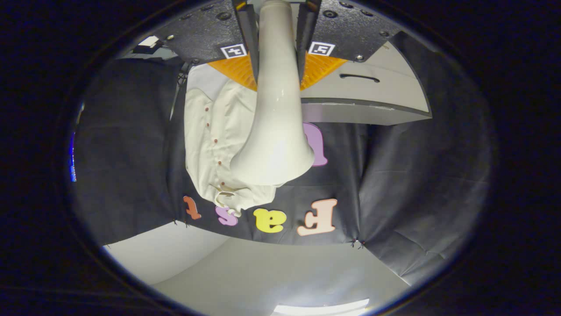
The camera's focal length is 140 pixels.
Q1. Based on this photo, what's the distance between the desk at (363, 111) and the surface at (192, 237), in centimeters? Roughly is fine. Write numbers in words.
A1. Two hundred thirty-one centimetres.

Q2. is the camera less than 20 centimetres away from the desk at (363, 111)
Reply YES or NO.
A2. NO.

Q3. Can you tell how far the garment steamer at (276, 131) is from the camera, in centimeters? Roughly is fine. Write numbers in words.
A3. Eleven centimetres.

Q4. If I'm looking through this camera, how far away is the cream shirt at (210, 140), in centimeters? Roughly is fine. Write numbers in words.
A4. Fifty-three centimetres.

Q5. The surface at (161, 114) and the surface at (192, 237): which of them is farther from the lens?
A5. The surface at (192, 237).

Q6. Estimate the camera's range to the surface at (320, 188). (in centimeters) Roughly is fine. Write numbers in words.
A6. Eighty-two centimetres.

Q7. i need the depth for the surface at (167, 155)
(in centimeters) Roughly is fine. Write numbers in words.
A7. One hundred four centimetres.

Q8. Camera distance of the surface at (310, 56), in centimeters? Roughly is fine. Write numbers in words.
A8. Eight centimetres.

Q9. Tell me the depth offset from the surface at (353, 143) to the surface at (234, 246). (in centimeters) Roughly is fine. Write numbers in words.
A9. One hundred twenty centimetres.

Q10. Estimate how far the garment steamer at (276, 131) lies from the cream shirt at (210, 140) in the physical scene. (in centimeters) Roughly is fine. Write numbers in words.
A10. Fifty centimetres.

